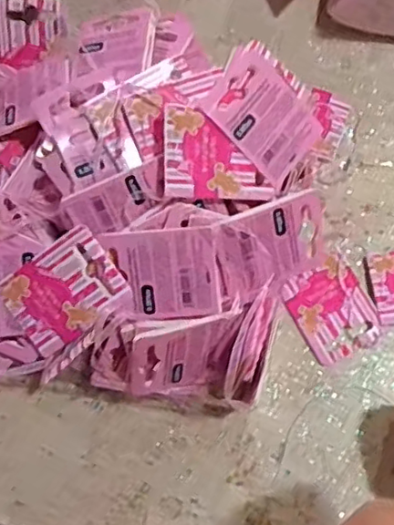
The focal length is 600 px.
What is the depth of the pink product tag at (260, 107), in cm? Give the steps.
Edge pixels: (225, 66), (307, 155)
Actual size ≈ 6.2 cm
Size in the image = √((307 - 225)² + (155 - 66)²) = 121 px
Depth = focal length · actual size / size in the image = 600 · 6.2 / 121 = 30.7 cm
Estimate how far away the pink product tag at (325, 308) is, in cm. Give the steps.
Edge pixels: (322, 254), (374, 344)
Actual size ≈ 6.2 cm
Size in the image = √((374 - 322)² + (344 - 254)²) = 104 px
Depth = focal length · actual size / size in the image = 600 · 6.2 / 104 = 35.8 cm
